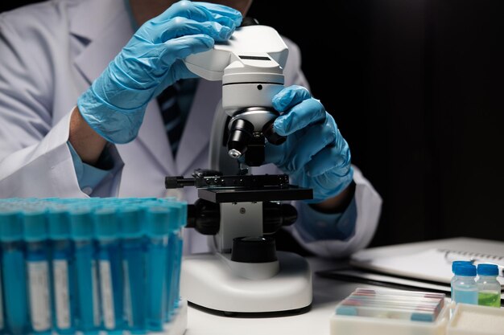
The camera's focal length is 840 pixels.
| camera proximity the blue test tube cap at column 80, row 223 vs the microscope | blue test tube cap |
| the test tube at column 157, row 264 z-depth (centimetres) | 78.8 |
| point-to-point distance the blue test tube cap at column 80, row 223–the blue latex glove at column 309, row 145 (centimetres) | 36.2 |
